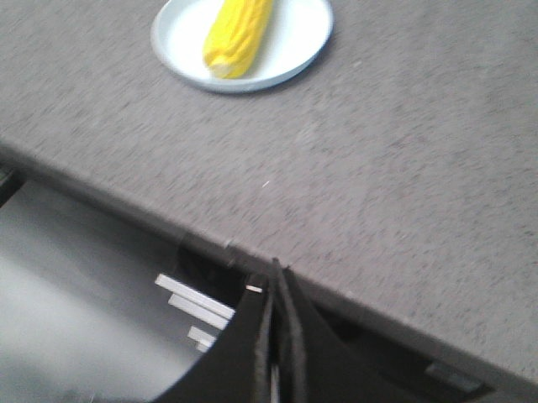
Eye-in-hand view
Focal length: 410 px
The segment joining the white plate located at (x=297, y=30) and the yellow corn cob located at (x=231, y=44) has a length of 0.103 m.
